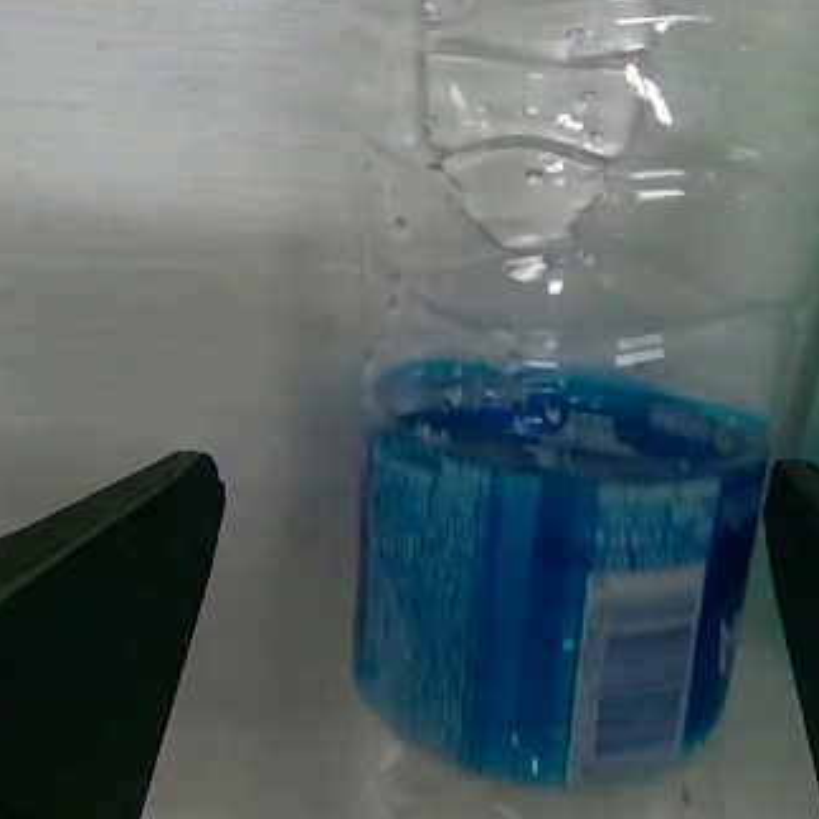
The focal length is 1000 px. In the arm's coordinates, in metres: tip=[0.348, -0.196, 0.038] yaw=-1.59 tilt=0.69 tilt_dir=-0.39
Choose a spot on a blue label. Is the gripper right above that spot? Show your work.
Blue label: pixel (561, 521)
Spot straight below the gripper: (487, 476)
Gap right in the picture ≈ 0.003 m
Gap up in the picture ≈ 0.004 m
Picture right, in the arm's axes = (cos(yaw), sin(yaw)) = (cos(-1.59), sin(-1.59)) = (-0.019, -1.000)
Picture up, in the arm's axes = (-sin(yaw), cos(yaw)) = (1.000, -0.019)
Move = gap right * picture right + gap up * picture up = 0.003 * (-0.019, -1.000) + 0.004 * (1.000, -0.019) = (0.004, -0.003) m
Goal = tip + move = (0.348, -0.196) + (0.004, -0.003) = (0.352, -0.199) m
Distance to move = sqrt(0.004^2 + (-0.003)^2) = 0.005 m
Lined up (within 0.02 m)? 0.005 < 0.02, so yes
